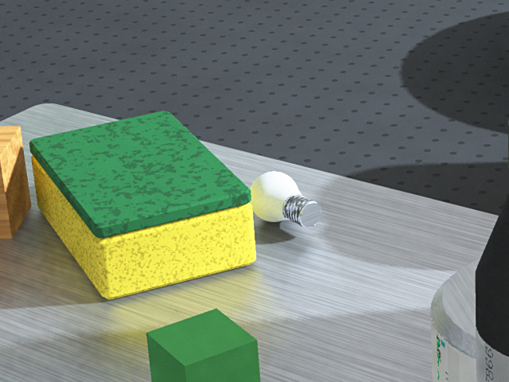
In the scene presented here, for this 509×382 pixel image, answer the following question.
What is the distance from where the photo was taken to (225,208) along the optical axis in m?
0.643

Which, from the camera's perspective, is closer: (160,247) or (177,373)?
(177,373)

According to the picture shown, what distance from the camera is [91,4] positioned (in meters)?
1.000

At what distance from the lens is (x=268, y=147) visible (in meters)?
0.775

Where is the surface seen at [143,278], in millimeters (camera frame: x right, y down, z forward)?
(-44, 35, 640)

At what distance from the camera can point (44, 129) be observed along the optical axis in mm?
810

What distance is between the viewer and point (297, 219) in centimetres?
67.1

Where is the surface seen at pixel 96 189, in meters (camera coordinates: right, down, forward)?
(-0.064, -0.001, 0.656)

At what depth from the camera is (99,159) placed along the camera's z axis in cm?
68.3

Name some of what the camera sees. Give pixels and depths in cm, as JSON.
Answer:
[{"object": "sponge", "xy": [142, 204], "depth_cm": 63.9}]

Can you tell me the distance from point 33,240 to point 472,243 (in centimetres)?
18.8

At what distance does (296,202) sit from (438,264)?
6.7 centimetres

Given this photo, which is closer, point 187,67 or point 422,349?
point 422,349

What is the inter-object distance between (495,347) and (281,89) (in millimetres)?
435

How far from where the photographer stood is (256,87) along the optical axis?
33.40 inches

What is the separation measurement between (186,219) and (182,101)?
0.681ft

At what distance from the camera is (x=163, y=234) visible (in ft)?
2.086

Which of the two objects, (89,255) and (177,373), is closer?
(177,373)
